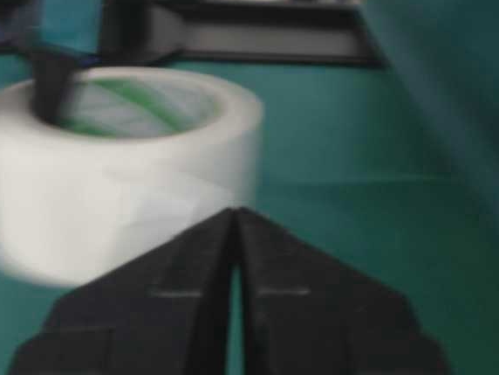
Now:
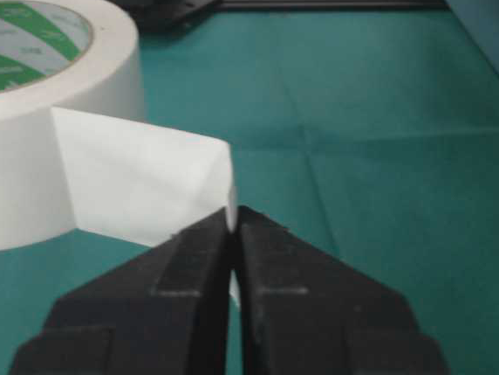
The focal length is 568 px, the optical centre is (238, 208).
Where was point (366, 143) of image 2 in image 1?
[313, 186]
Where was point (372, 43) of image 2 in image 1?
[321, 95]
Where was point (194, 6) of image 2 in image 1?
[160, 54]
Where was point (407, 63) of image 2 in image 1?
[351, 115]
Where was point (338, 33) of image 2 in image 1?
[290, 85]
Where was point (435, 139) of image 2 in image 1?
[374, 184]
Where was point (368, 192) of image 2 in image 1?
[313, 230]
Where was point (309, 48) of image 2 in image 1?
[263, 98]
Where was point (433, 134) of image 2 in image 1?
[372, 179]
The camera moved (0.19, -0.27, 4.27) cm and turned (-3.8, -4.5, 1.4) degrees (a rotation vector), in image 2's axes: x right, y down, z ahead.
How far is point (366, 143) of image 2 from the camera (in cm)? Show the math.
Match in image 1: (313, 186)
Lens distortion: small
With the camera's turn undone = (313, 186) rotated by (3.8, 4.5, -1.4) degrees = (358, 145)
Disparity in x = 358 − 366 = -8 px, too small to triangulate
Depth by eye ≈ 48.6 cm
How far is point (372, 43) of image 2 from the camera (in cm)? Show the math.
Match in image 1: (321, 95)
Lens distortion: small
With the camera's turn undone = (321, 95) rotated by (3.8, 4.5, -1.4) degrees = (366, 51)
Disparity in y = 51 − 43 = 8 px, too small to triangulate
Depth by eye ≈ 60.9 cm
